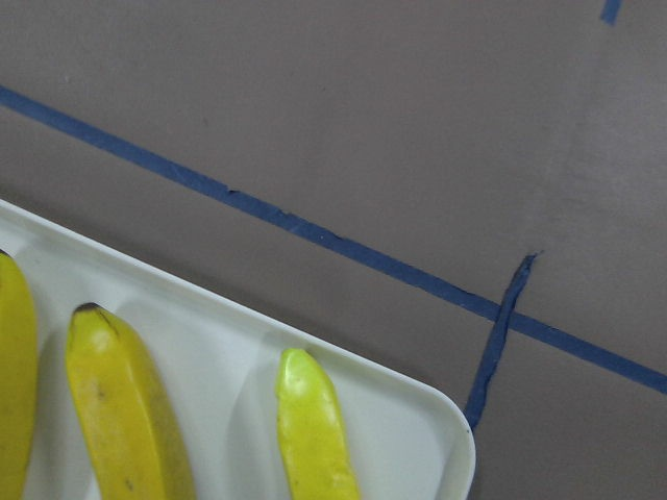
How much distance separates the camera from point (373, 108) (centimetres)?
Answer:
The depth is 28.0 cm.
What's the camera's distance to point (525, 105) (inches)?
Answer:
It's 11.4 in away.
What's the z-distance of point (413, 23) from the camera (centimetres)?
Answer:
Around 29.5 cm.
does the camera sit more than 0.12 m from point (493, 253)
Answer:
yes
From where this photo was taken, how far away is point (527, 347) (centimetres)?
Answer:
Point (527, 347) sits about 25.9 cm away.
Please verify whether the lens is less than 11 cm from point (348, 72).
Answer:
no
